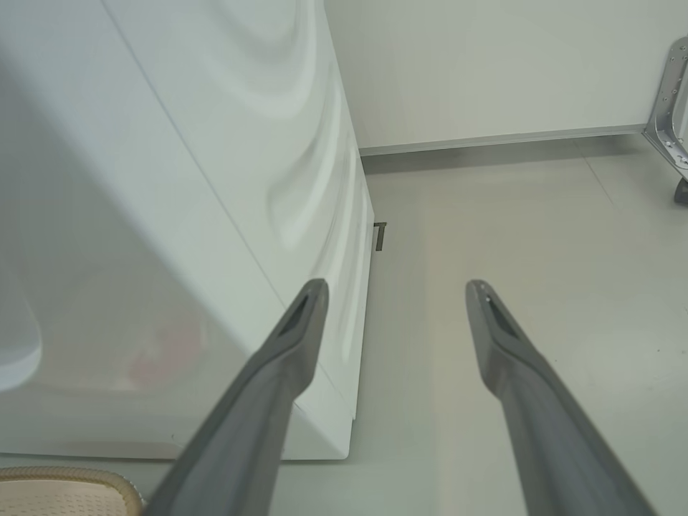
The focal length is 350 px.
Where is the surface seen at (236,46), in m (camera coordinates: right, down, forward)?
(-0.066, -0.130, 0.221)

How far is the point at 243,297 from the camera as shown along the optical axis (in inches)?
8.25

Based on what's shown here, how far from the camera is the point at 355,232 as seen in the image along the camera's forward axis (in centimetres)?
48.6

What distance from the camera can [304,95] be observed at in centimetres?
32.8

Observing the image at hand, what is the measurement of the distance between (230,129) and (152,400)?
210 millimetres

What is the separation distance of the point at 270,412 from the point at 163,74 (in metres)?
0.158

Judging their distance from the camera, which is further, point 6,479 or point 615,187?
point 615,187

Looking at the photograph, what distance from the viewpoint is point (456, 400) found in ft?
1.335

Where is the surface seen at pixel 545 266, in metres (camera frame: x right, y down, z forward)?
(0.311, 0.013, 0.510)

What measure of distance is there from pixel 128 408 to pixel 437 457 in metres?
0.299

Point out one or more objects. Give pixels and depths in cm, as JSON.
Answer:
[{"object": "small wheel", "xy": [687, 189], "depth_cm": 50.7}]

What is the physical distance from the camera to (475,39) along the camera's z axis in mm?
544

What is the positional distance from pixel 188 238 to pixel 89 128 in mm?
58

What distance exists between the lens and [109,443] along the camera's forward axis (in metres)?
0.381

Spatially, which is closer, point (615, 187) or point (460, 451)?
point (460, 451)

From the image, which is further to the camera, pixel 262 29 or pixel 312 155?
pixel 312 155

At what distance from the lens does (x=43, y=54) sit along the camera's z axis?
112mm

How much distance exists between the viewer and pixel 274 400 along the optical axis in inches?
2.68
